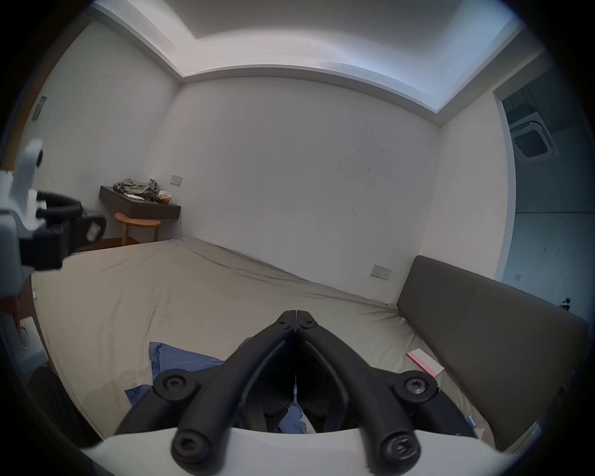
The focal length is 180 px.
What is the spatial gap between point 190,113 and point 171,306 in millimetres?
2128

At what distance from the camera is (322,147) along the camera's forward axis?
135.6 centimetres

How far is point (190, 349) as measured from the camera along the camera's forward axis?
412 mm

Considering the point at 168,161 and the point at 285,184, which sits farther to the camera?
the point at 168,161

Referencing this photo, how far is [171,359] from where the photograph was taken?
0.338m

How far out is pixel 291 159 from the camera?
4.577ft

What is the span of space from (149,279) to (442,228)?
1906mm

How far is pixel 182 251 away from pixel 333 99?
1845 mm

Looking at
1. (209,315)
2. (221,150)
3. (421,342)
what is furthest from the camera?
(221,150)

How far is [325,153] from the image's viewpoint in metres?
1.358

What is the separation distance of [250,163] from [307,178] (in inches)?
20.87

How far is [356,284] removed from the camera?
1.406 metres

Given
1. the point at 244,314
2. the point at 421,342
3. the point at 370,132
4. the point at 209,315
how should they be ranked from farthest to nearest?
the point at 370,132 > the point at 421,342 > the point at 244,314 > the point at 209,315

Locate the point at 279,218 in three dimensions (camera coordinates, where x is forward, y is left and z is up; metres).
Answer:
(1.444, 0.152, 0.161)

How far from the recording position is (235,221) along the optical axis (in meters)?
1.492

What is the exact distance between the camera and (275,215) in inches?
56.92

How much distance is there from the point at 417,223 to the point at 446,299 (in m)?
0.759

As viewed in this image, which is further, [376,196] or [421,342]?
[376,196]

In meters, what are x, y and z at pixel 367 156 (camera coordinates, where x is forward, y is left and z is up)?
(1.317, -0.589, 0.696)

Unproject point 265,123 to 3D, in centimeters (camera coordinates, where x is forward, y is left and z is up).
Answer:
(139.5, 29.7, 106.7)

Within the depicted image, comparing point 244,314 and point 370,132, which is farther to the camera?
point 370,132

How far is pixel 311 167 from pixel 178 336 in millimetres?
1412

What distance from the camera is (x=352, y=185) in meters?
1.353
